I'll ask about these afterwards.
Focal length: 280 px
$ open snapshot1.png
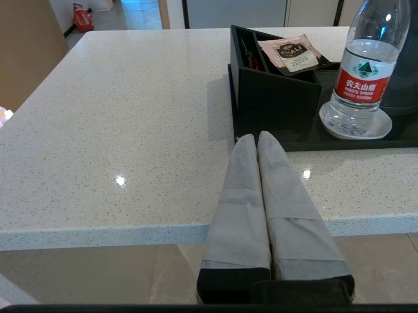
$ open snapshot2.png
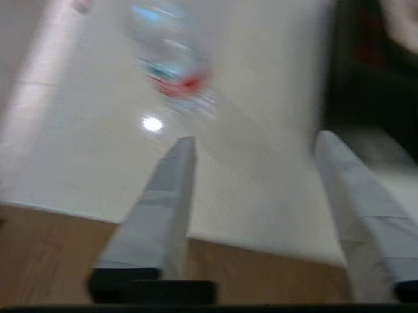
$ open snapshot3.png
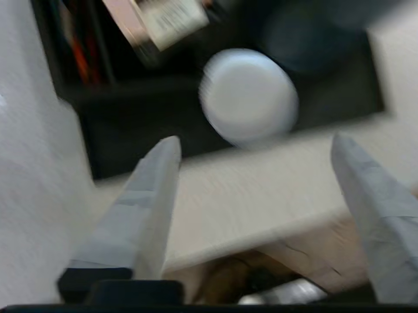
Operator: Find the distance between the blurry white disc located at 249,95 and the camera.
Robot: Approximately 33.7 cm.
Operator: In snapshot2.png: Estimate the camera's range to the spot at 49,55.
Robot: Approximately 44.4 cm.
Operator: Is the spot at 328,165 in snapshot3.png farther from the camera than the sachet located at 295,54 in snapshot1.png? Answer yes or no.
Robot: No.
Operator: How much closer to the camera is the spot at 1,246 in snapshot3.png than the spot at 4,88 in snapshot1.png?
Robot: 174.6 cm.
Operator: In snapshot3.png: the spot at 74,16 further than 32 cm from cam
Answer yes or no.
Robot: No.
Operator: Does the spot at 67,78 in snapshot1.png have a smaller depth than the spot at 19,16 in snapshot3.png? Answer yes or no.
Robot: No.
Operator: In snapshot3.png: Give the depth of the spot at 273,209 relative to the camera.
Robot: Approximately 34.2 cm.
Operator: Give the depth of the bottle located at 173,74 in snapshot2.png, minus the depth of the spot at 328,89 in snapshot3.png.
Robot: -9.1 cm.
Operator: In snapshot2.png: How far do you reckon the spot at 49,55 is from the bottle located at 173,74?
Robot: Approximately 28.3 cm.
